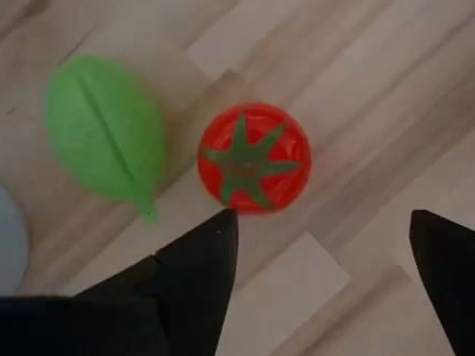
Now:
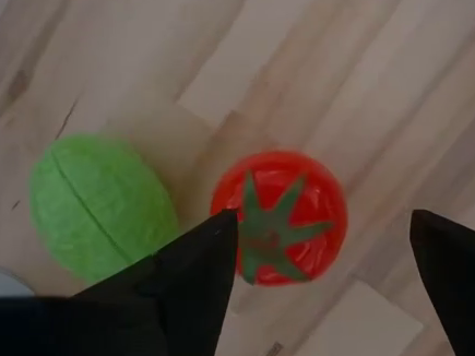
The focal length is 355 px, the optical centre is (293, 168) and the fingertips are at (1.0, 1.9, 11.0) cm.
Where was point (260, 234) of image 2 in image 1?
[242, 163]
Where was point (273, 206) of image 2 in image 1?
[256, 143]
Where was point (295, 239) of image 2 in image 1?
[268, 173]
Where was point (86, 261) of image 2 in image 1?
[89, 161]
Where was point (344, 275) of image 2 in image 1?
[298, 225]
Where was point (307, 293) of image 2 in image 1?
[267, 230]
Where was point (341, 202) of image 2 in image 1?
[308, 157]
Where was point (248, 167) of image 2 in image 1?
[241, 110]
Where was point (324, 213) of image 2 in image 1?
[294, 159]
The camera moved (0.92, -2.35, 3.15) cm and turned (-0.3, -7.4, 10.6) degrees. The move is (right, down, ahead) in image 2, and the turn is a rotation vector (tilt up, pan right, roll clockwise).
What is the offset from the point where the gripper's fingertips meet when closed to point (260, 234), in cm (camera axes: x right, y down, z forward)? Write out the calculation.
In image 1: (242, 163)
Lens distortion: small
With the camera's turn undone = (242, 163) rotated by (0.3, 7.4, -10.6) degrees = (288, 166)
Shift in y = 166 - 234 = -68 px
Pixels from centre = 166 - 168 = -2 px
Depth = (focal length * move down - pixels from centre * move ahead) / shift = (355 * (-2.35) - (-2) * 3.15) / (-68) = (-834.25 - (-6.3)) / (-68) = -827.95 / (-68) = 12.2 cm
Right of the camera = (x - centre x) * depth / focal length = (260 - 293) * 12.2 / 355 = -1.1 cm
Down from the camera = (y - centre y) * depth / focal length = (234 - 168) * 12.2 / 355 = 2.3 cm
Offset = (right, down, depth) - fingertips = (-1.1, 2.3, 12.2) - (1.0, 1.9, 11.0) = (-2.1, 0.4, 1.2) cm
Between the fingers? maybe
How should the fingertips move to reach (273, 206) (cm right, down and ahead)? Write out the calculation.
In image 1: (256, 143)
Lens distortion: small
With the camera's turn undone = (256, 143) rotated by (0.3, 7.4, -10.6) degrees = (298, 144)
Shift in y = 144 - 206 = -62 px
Pixels from centre = 144 - 168 = -24 px
Depth = (focal length * move down - pixels from centre * move ahead) / shift = (355 * (-2.35) - (-24) * 3.15) / (-62) = (-834.25 - (-75.6)) / (-62) = -758.65 / (-62) = 12.2 cm
Right of the camera = (x - centre x) * depth / focal length = (273 - 293) * 12.2 / 355 = -0.7 cm
Down from the camera = (y - centre y) * depth / focal length = (206 - 168) * 12.2 / 355 = 1.3 cm
Offset = (right, down, depth) - fingertips = (-0.7, 1.3, 12.2) - (1.0, 1.9, 11.0) = (-1.7, -0.6, 1.2) cm
Between the fingers? maybe
